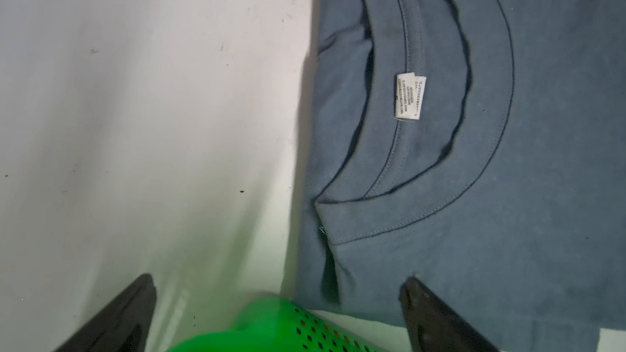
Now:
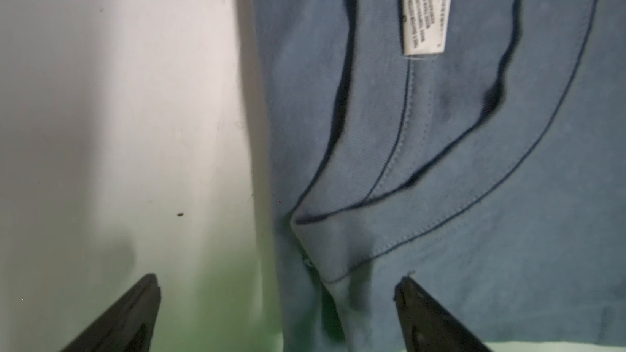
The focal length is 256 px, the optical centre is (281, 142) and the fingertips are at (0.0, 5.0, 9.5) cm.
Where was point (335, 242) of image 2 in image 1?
[340, 220]
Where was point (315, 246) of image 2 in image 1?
[328, 219]
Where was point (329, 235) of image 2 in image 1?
[338, 214]
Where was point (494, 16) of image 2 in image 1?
[450, 105]
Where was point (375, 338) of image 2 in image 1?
[358, 290]
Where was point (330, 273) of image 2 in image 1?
[334, 238]
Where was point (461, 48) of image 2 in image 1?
[429, 119]
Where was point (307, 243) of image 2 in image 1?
[323, 216]
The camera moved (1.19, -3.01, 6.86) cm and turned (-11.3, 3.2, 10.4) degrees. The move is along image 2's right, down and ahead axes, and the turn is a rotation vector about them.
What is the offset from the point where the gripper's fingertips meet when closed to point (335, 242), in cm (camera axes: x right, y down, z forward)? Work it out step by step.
In image 1: (340, 220)
Lens distortion: small
Corrected for the turn = (340, 220) rotated by (11.3, -3.2, -10.4) degrees = (331, 157)
Parallax in y = 157 − 242 = -85 px
Pixels from centre = 157 − 142 = 15 px
Depth = (focal length × move down − pixels from centre × move ahead) ÷ parallax = (256 × (-3.01) − 15 × 6.86) ÷ (-85) = (-770.56 − 102.9) ÷ (-85) = -873.46 ÷ (-85) = 10.3 cm
Right of the camera ≈ 2.2 cm
Down from the camera ≈ 3.8 cm
From the fingertips = (right, down, depth) − fingertips = (2.2, 3.8, 10.3) − (0.0, 5.0, 9.5) = (2.2, -1.2, 0.8) cm
Would the fingertips close on that exact spot? maybe
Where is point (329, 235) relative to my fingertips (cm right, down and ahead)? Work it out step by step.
In image 1: (338, 214)
Lens distortion: small
Corrected for the turn = (338, 214) rotated by (11.3, -3.2, -10.4) degrees = (329, 152)
Parallax in y = 152 − 235 = -83 px
Pixels from centre = 152 − 142 = 10 px
Depth = (focal length × move down − pixels from centre × move ahead) ÷ parallax = (256 × (-3.01) − 10 × 6.86) ÷ (-83) = (-770.56 − 68.6) ÷ (-83) = -839.16 ÷ (-83) = 10.1 cm
Right of the camera ≈ 1.9 cm
Down from the camera ≈ 3.4 cm
From the fingertips = (right, down, depth) − fingertips = (1.9, 3.4, 10.1) − (0.0, 5.0, 9.5) = (1.9, -1.6, 0.6) cm
Would the fingertips close on that exact spot? maybe
